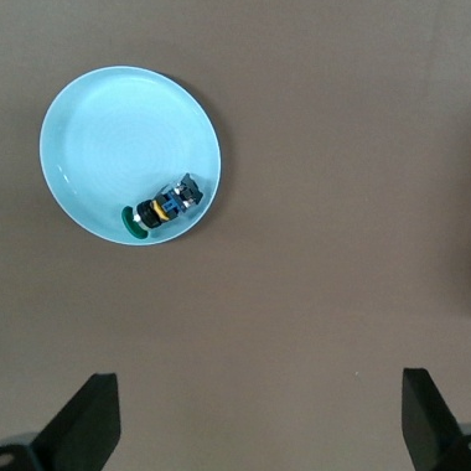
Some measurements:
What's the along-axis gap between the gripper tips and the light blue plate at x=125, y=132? 34.0 cm
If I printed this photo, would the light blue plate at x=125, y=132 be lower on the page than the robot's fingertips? no
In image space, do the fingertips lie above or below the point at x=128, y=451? above
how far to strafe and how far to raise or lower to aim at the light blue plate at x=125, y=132 left 16.4 cm, up 10.2 cm
